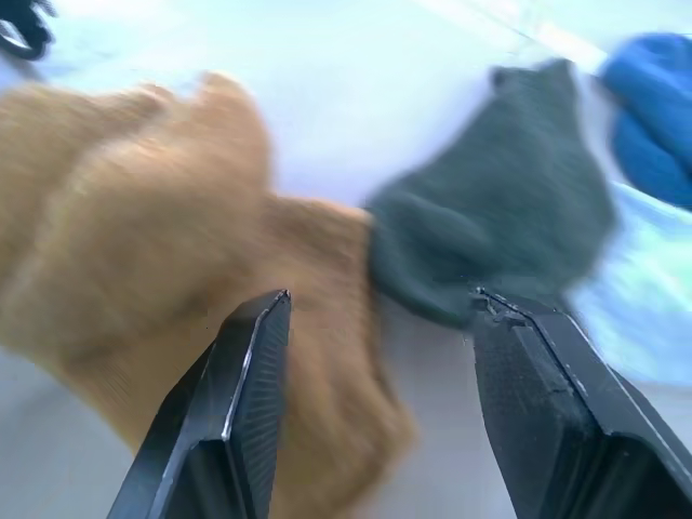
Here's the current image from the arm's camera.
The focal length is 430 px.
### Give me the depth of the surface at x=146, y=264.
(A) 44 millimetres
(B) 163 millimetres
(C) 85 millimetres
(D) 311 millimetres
C

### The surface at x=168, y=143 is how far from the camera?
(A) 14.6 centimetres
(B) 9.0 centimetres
B

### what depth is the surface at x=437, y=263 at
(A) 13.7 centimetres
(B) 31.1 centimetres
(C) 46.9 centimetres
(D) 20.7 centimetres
A

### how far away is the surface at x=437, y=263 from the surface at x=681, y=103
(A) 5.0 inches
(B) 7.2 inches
B

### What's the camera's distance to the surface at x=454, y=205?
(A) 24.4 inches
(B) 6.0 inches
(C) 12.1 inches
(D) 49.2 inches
B

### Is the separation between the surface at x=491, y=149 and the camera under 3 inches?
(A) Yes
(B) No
B

